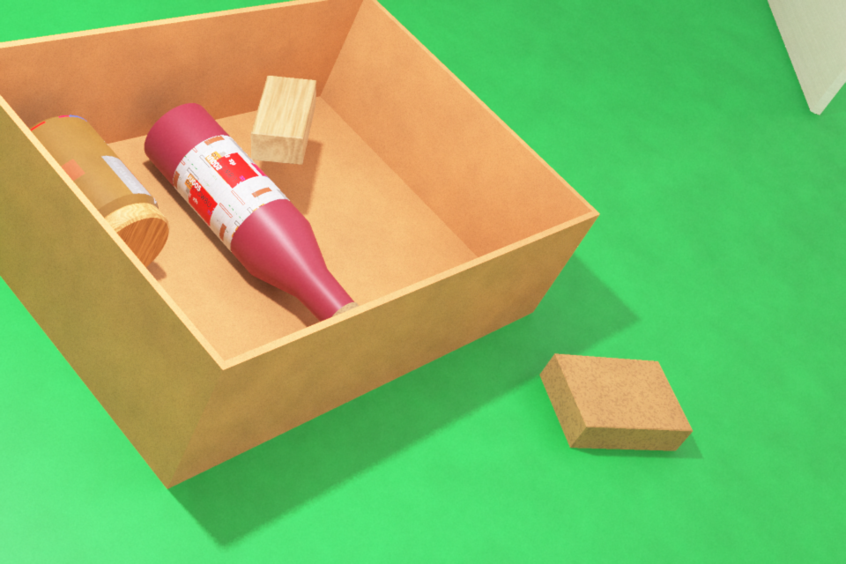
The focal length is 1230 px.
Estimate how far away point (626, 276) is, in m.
1.174
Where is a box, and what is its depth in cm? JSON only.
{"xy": [614, 404], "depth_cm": 98.8}
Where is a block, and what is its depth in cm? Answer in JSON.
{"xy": [284, 120], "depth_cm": 97.7}
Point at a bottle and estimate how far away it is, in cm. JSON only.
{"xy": [244, 208], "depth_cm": 92.9}
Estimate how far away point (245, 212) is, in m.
0.928
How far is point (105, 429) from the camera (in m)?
0.804
